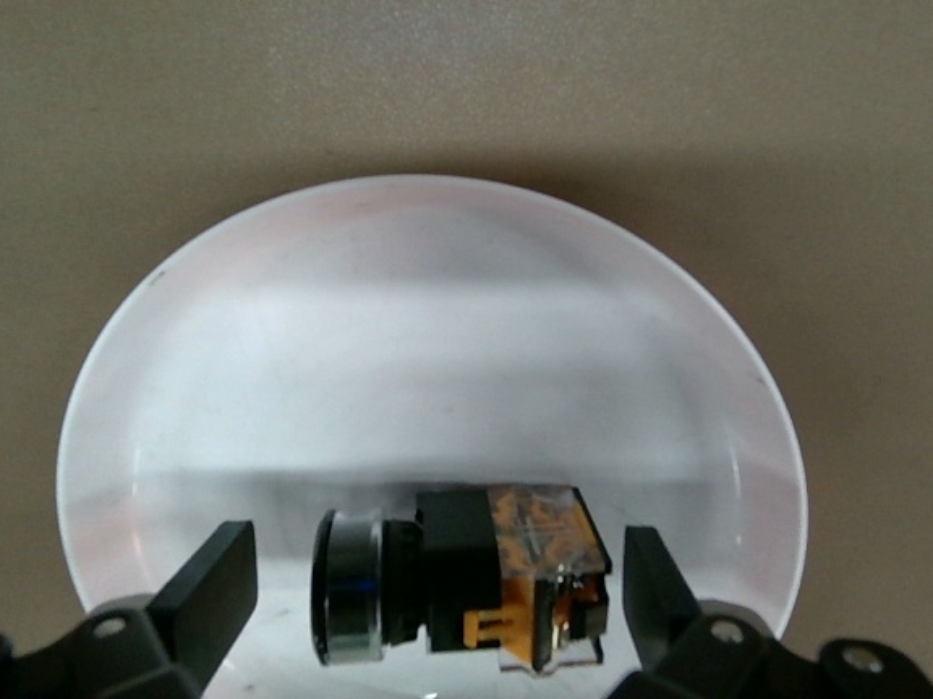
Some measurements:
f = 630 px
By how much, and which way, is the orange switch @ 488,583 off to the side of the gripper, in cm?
1.1 right
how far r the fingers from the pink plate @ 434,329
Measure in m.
0.056
